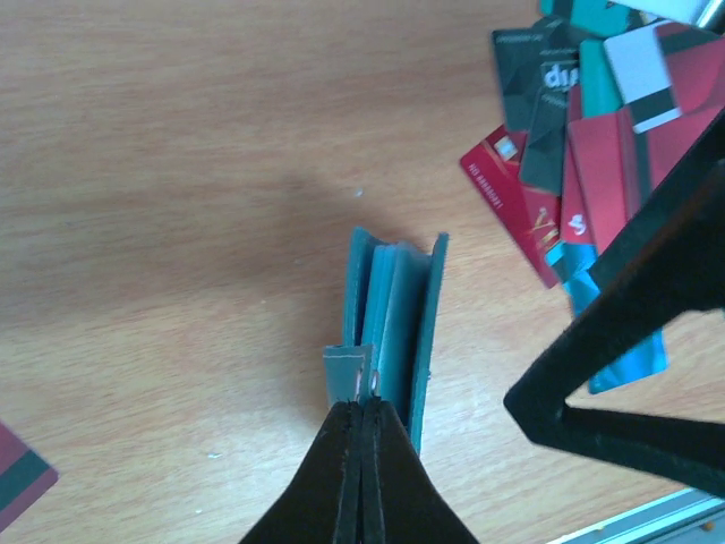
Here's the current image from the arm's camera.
Is the gap between the camera and pixel (64, 397) smaller than 100 mm?
A: Yes
B: No
Answer:
B
What distance is there between pixel (97, 433) and pixel (331, 198)?
A: 81 mm
B: 144 mm
Answer:
B
Between pixel (407, 405) and pixel (97, 433), which is further from where the shot was taken?
A: pixel (407, 405)
B: pixel (97, 433)
Answer:
B
For this image, is the camera closer to pixel (331, 198) or not, when compared with pixel (723, 413)?
A: No
B: Yes
Answer:
B
Find the distance between pixel (148, 330) and the camera.
A: 43 mm
B: 20 mm
C: 192 mm
D: 90 mm
Answer:
C
Check: pixel (426, 87) nearer than 100 mm to camera?
A: No
B: Yes
Answer:
A
